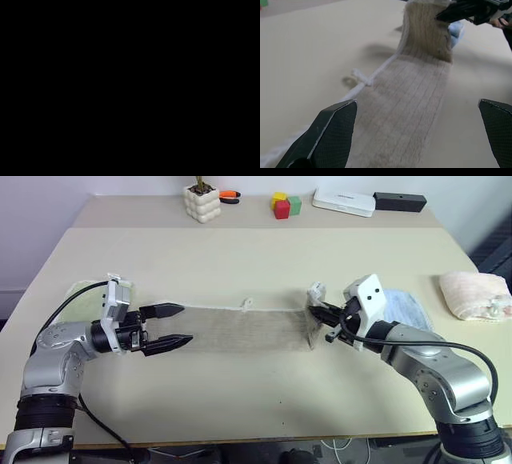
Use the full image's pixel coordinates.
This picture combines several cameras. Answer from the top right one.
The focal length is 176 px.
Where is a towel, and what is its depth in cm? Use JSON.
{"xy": [411, 129], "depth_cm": 19.0}
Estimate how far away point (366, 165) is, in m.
0.15
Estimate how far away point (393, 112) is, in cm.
20.2
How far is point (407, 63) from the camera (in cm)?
31.0
